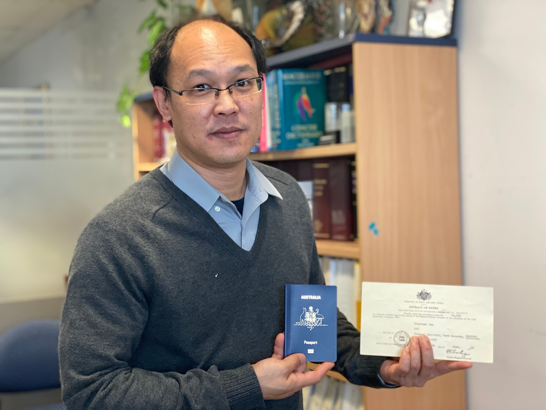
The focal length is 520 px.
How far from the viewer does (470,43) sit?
6.15 feet

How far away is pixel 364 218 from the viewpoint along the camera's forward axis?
70.4 inches

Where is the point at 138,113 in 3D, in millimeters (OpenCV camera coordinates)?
(-795, -539, 3100)

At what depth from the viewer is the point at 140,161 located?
313 cm

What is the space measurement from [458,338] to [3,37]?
4.33 meters

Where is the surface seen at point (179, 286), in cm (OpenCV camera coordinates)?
(-21, 18, 115)

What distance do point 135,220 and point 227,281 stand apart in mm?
248

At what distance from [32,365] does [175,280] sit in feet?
5.64

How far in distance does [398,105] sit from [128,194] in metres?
1.03

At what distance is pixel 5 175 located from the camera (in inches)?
133

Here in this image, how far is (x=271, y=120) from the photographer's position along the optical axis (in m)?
2.09

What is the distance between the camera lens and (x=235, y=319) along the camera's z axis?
3.99 ft

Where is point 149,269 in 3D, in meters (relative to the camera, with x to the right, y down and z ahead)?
(-0.26, 0.14, 1.13)

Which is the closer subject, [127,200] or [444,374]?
[127,200]

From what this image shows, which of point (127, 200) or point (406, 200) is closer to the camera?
point (127, 200)

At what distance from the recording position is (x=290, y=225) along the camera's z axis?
1398mm

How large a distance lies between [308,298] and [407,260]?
0.72 metres

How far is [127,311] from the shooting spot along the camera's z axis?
110cm

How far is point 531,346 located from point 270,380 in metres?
1.01

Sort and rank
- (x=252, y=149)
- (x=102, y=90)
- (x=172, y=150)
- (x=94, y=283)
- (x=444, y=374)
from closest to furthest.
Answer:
(x=94, y=283), (x=444, y=374), (x=252, y=149), (x=172, y=150), (x=102, y=90)

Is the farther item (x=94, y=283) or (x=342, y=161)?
(x=342, y=161)

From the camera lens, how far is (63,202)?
361 cm

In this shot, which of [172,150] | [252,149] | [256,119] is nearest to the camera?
[256,119]
